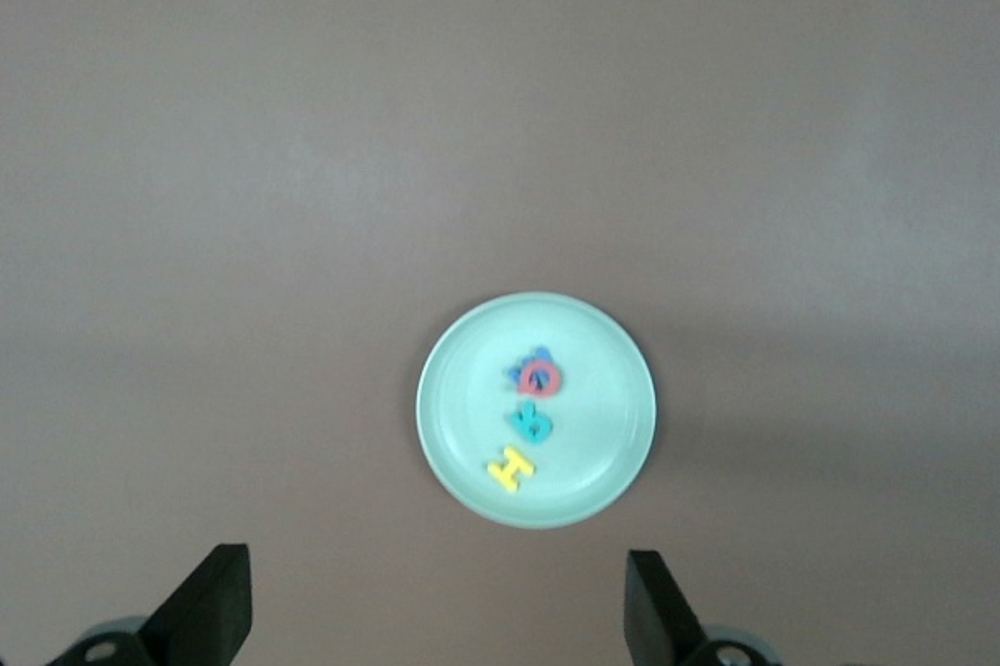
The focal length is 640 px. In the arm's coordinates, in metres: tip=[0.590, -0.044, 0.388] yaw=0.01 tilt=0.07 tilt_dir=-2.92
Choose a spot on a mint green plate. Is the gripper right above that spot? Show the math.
Mint green plate: at (593, 453)
Where the gripper would land: (500, 366)
Error right in the picture: about 0.079 m
Error up in the picture: about -0.077 m
Picture right, in the arm's axes = (cos(yaw), sin(yaw)) = (cos(0.01), sin(0.01)) = (1.000, 0.010)
Picture up, in the arm's axes = (-sin(yaw), cos(yaw)) = (-0.010, 1.000)
Move = error right * picture right + error up * picture up = 0.079 * (1.000, 0.010) + (-0.077) * (-0.010, 1.000) = (0.080, -0.076) m
Target = tip + move = (0.590, -0.044) + (0.080, -0.076) = (0.670, -0.120) m
Distance to move = sqrt(0.080^2 + (-0.076)^2) = 0.110 m
Lined up (within 0.02 m)? 0.110 >= 0.02, so no
